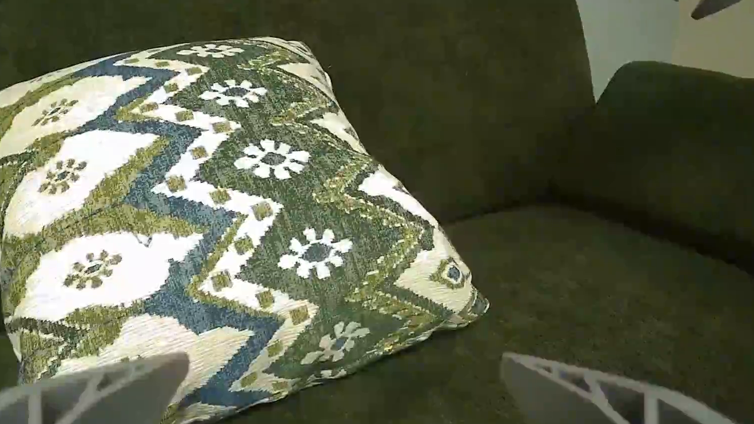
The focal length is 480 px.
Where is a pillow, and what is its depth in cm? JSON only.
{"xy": [186, 197], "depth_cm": 36.0}
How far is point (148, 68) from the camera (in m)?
0.43
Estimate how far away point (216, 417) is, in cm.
37.4
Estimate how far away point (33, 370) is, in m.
0.30
